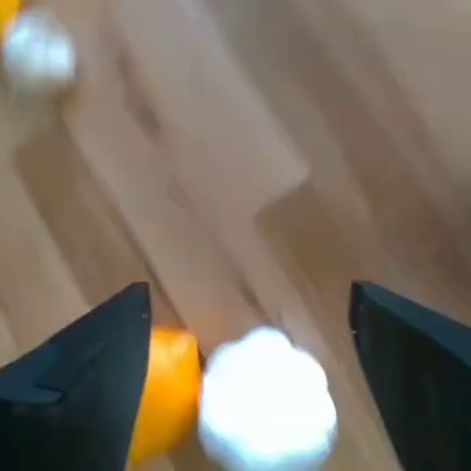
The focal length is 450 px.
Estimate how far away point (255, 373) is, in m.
0.170
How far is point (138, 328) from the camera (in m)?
0.089
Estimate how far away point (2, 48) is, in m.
0.218
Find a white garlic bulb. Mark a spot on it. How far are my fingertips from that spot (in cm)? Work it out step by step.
Where the fingertips would meet: at (259, 301), depth ≈ 10.9 cm
White garlic bulb: at (266, 397), depth ≈ 16.0 cm
Forward = object depth − fingertip depth = 16.0 − 10.9 = 5.1 cm
Right of the fingertips ≈ 0.7 cm
Down from the fingertips ≈ 4.3 cm
Total distance = √(forward² + right² + down²) = √(5.1² + 0.7² + 4.3²) = 6.7 cm
